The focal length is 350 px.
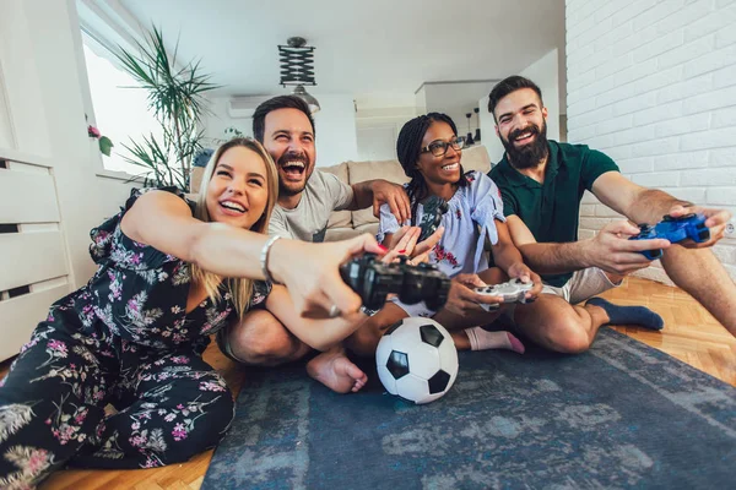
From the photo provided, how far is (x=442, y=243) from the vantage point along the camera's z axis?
4.71ft

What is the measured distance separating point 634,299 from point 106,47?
4718 mm

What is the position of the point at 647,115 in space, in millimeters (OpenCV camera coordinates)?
(1625, -753, 2053)

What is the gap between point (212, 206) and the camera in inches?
36.7

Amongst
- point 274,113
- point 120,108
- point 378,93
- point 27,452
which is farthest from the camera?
point 378,93

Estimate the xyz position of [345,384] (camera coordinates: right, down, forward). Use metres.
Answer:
(-0.07, 0.45, 1.13)

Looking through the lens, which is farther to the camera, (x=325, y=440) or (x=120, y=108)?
(x=120, y=108)

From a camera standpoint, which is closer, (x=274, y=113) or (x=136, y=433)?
(x=136, y=433)

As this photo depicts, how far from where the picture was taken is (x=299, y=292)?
0.50 meters

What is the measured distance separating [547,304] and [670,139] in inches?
57.1

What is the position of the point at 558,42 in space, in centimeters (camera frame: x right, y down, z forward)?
(257, -274, 475)

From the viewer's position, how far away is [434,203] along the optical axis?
1.34 meters

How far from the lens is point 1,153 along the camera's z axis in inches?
57.7

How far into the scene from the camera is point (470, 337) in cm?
141

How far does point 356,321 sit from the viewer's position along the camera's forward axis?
886 mm

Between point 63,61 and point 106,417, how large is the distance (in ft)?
6.91

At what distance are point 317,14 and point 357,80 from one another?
80.0 inches

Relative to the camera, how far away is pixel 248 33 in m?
3.94

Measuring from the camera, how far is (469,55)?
504cm

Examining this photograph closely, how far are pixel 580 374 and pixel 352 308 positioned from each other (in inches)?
41.8

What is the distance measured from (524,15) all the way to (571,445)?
4.55m

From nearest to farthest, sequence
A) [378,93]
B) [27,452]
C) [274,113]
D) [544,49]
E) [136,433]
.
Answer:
[27,452], [136,433], [274,113], [544,49], [378,93]

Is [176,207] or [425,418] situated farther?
[425,418]
